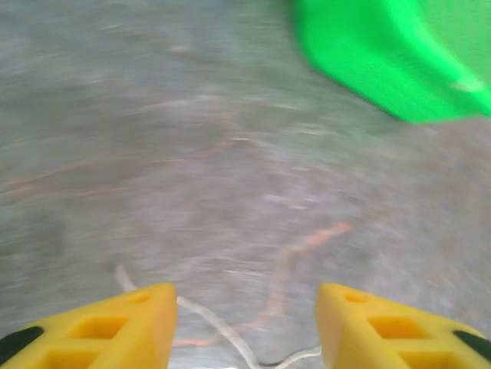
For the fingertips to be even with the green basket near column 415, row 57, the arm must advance 14 centimetres.
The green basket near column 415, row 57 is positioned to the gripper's right.
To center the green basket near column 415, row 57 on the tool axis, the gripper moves 11 centimetres to the right and 6 centimetres up.
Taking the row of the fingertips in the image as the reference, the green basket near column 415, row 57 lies above it.
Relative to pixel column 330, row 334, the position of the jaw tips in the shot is higher.
